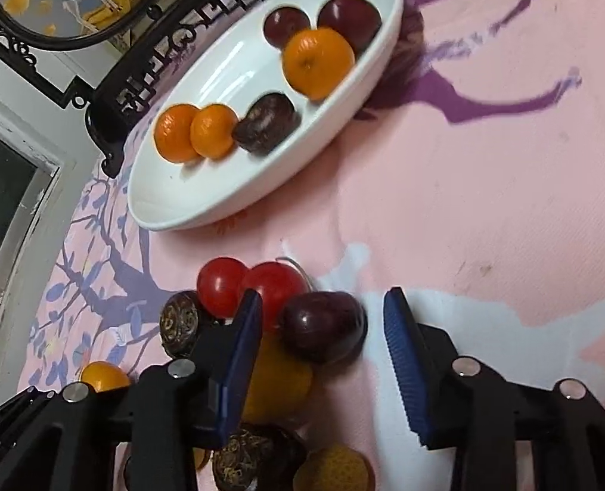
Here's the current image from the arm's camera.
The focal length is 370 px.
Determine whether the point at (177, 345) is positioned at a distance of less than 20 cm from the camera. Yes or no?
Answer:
yes
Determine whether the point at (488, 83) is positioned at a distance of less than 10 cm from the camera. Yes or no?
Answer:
no
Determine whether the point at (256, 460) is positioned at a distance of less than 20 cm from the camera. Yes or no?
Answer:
yes
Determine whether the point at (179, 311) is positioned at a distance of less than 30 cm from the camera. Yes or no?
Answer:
yes
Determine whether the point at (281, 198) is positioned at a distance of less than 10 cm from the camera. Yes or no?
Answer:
no
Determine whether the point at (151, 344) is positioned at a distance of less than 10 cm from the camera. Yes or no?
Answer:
no
